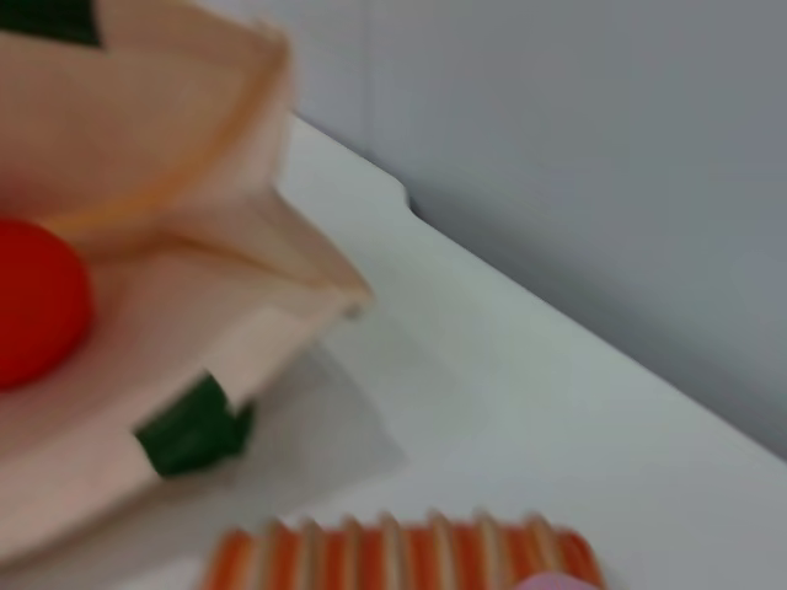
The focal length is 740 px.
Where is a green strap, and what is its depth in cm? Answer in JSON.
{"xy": [198, 430], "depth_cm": 31.6}
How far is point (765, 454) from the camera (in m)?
0.371
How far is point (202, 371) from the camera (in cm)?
34.6
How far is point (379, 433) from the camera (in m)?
0.382
